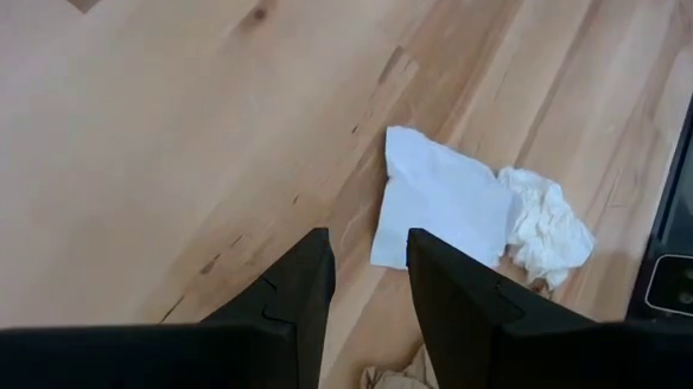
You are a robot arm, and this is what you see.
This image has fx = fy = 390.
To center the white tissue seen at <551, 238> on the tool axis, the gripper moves 0.115 m to the right and 0.054 m down.
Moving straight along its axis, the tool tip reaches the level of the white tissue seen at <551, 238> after 0.102 m.
